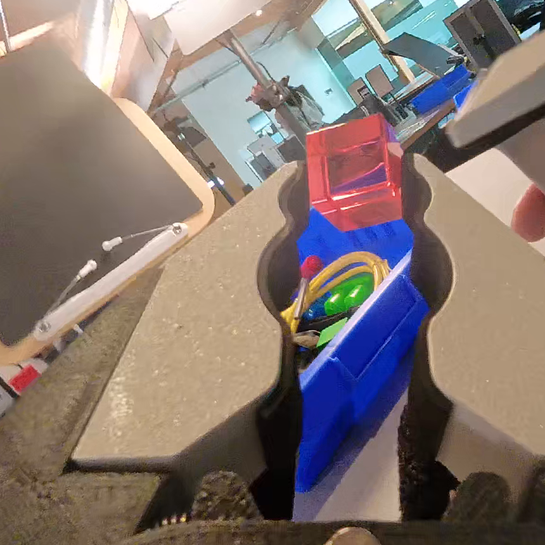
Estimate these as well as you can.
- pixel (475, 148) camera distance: 6.4 inches
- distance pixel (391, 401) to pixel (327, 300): 6.1 inches
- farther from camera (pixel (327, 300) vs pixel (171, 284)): pixel (327, 300)
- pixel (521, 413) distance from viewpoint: 2.6 inches
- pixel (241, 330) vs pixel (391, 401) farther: pixel (391, 401)
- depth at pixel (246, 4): 33.3 inches
